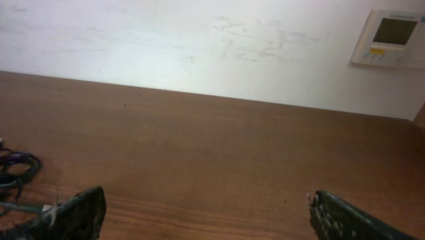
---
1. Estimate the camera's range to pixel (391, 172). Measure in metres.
~0.400 m
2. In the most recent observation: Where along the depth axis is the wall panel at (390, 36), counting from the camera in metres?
~0.514 m
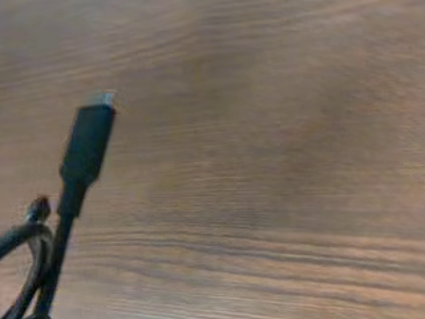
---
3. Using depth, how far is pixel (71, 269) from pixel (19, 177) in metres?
~0.115 m
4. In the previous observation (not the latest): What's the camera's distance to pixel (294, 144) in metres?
~0.447 m
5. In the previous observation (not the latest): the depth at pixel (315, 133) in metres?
~0.498 m
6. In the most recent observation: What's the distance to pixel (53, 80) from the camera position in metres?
~0.423 m
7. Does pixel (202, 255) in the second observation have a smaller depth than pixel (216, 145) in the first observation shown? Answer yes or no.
Yes
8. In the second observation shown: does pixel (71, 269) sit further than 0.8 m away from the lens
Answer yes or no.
No
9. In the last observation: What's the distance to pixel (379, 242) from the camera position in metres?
~0.224 m
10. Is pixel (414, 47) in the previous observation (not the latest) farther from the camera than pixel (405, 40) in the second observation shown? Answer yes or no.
Yes
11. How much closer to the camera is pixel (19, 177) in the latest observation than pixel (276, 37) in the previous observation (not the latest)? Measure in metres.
0.129 m
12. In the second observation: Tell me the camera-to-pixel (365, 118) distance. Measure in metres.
~0.245 m
